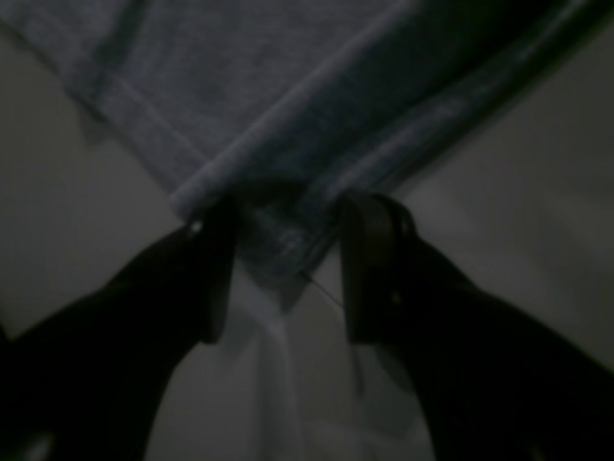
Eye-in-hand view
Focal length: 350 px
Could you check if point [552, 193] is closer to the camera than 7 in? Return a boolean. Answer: True
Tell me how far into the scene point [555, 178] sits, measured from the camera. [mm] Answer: 106
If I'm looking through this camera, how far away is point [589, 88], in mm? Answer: 101
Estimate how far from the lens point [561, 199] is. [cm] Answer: 10.6
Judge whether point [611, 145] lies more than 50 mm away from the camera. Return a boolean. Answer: True
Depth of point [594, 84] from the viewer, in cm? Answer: 10.0
